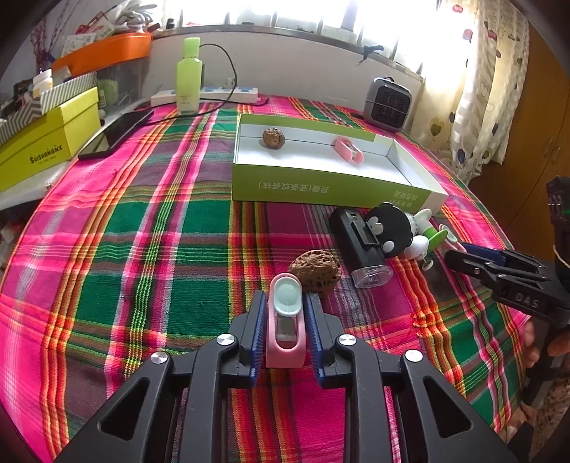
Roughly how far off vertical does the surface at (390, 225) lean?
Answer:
39 deg.
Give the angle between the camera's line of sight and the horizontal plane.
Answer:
46 deg.
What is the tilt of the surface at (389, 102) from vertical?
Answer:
6 deg.
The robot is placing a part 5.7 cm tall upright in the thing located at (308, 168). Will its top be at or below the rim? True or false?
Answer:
False.
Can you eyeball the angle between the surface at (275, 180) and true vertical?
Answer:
1 deg.
